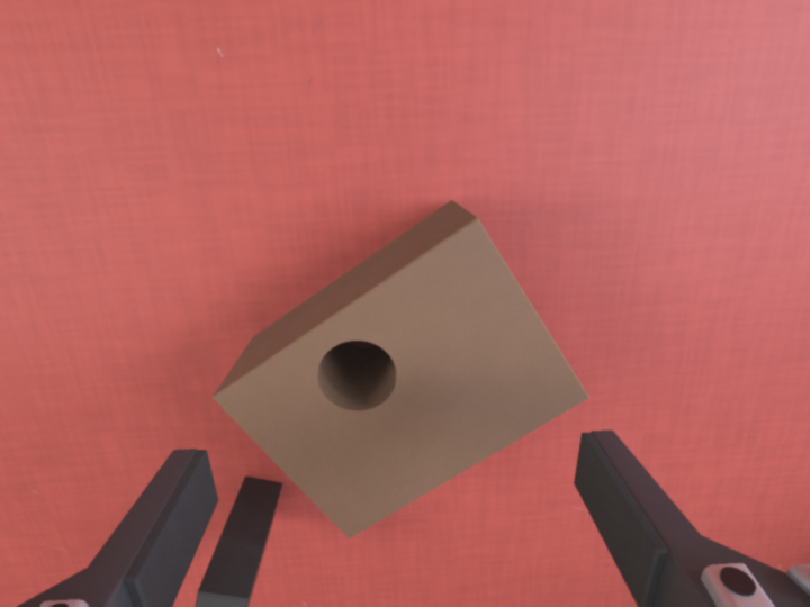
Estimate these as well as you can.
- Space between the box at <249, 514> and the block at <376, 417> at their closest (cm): 3.8 cm
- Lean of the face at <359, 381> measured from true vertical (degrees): 0°
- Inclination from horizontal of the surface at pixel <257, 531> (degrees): 90°
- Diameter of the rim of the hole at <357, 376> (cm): 2.6 cm
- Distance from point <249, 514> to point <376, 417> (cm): 9.0 cm
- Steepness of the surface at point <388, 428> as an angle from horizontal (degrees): 0°
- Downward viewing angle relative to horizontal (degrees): 71°
